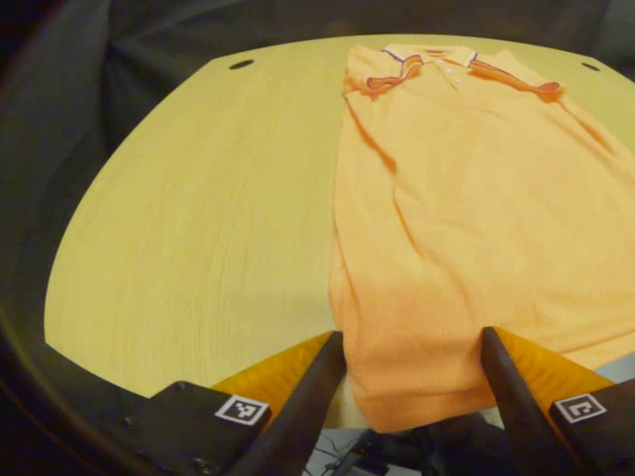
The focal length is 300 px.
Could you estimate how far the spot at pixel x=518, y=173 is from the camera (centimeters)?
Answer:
Maybe 19.6 cm.
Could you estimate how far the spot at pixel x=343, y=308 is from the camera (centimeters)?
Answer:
Maybe 17.0 cm.
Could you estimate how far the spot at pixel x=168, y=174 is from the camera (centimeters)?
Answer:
Maybe 30.0 cm.
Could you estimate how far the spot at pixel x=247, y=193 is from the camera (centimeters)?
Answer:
Maybe 25.1 cm.
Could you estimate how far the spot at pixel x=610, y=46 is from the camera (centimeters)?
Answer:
Maybe 34.6 cm.
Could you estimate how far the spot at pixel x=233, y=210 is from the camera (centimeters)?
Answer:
Maybe 24.2 cm.
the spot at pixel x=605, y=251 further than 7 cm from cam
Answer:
yes
